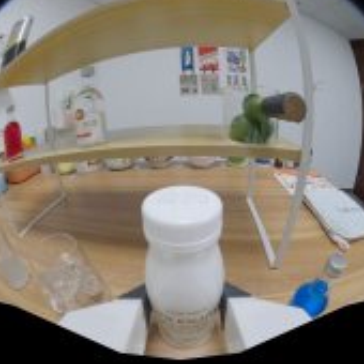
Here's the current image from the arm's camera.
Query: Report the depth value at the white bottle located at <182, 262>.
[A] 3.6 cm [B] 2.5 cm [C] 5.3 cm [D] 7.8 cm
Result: [D]
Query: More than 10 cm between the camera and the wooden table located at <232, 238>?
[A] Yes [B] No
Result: [A]
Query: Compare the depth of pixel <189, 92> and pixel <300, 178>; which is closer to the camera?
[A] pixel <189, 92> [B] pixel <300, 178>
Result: [B]
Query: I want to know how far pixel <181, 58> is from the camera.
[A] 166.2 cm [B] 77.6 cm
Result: [A]
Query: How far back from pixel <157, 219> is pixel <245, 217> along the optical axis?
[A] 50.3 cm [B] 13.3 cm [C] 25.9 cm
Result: [C]
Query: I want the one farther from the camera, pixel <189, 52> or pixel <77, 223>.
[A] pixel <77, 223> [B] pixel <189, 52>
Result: [B]
